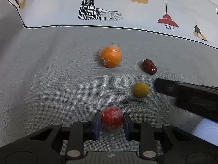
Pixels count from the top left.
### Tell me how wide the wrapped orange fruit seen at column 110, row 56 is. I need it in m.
0.038 m

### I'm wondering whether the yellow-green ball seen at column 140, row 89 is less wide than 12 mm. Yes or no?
No

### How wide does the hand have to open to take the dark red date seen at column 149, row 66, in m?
0.033 m

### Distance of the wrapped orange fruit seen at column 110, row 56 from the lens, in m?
0.218 m

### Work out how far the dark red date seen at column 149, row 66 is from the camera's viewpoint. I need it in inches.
9.6 in

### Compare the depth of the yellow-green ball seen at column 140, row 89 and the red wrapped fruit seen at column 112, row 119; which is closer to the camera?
The red wrapped fruit

